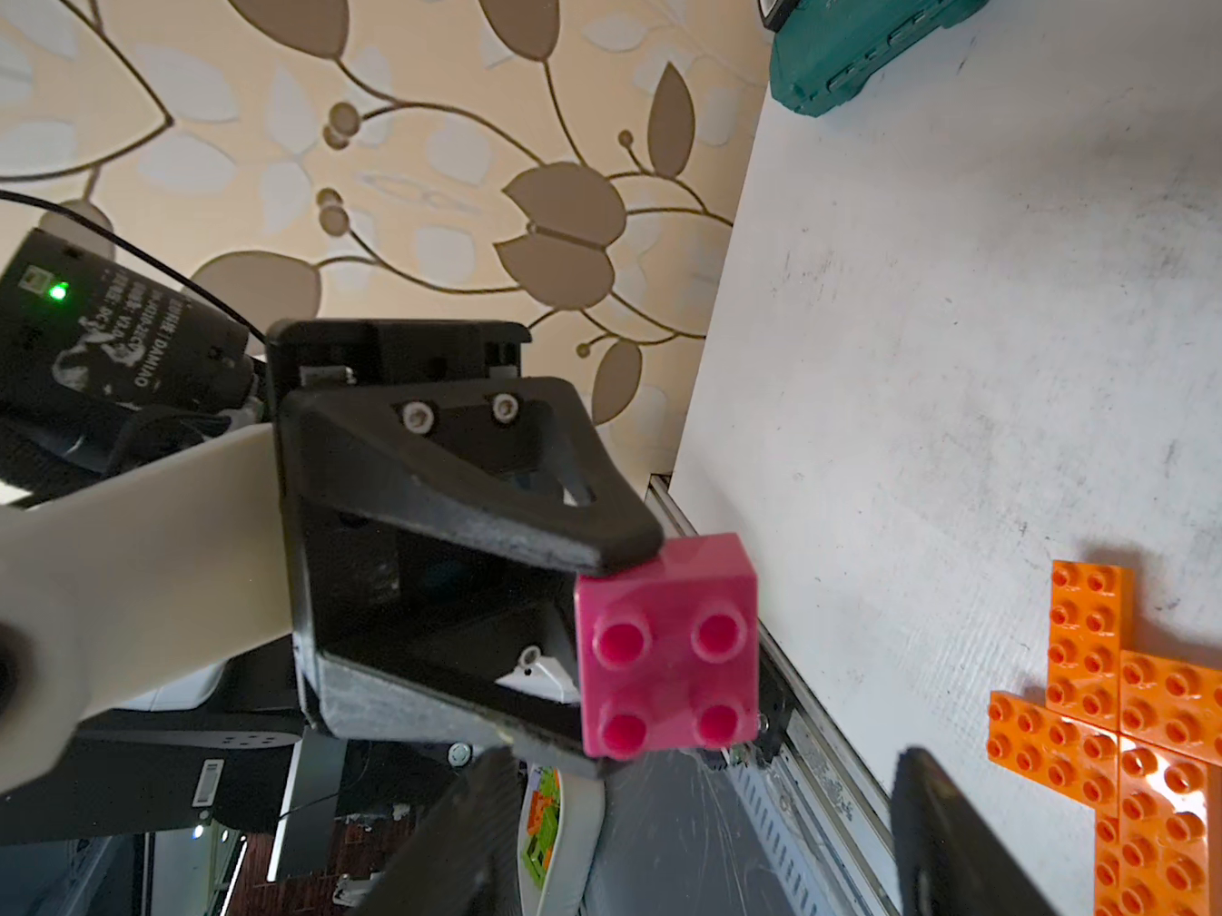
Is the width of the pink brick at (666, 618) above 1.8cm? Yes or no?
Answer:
yes
